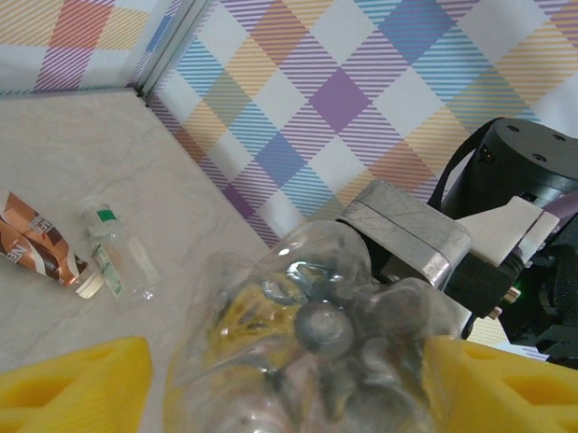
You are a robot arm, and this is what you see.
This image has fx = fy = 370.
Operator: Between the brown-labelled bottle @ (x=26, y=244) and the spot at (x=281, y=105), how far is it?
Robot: Close to 50.7 cm.
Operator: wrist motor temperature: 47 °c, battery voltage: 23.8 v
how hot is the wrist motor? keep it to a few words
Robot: 47 °c
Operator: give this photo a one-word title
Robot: robotics
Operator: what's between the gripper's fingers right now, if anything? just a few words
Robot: a clear plastic bottle
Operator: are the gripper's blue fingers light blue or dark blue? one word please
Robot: yellow
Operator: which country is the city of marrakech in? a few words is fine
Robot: it's in morocco
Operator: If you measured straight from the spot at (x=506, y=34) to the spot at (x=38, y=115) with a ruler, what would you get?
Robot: Estimated: 74.5 cm.
